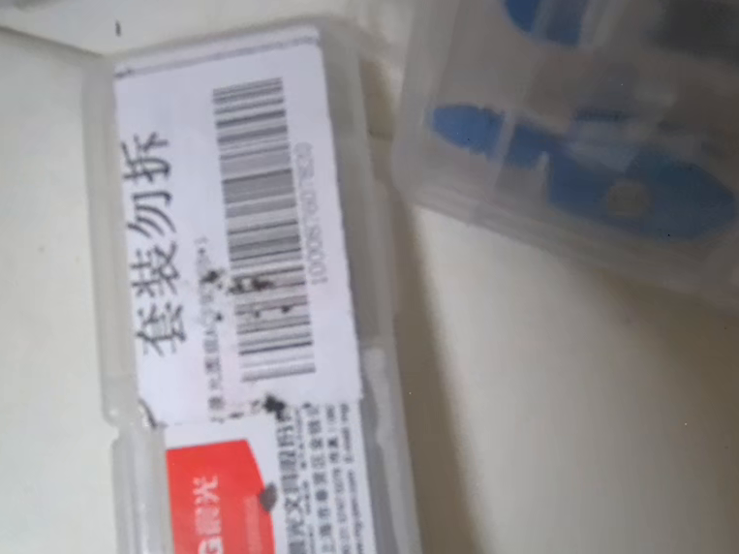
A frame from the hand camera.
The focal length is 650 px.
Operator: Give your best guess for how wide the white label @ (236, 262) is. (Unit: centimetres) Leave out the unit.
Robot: 2.9
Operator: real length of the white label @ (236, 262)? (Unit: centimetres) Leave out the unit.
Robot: 4.6
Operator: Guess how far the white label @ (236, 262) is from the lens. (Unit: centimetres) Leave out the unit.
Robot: 8.5
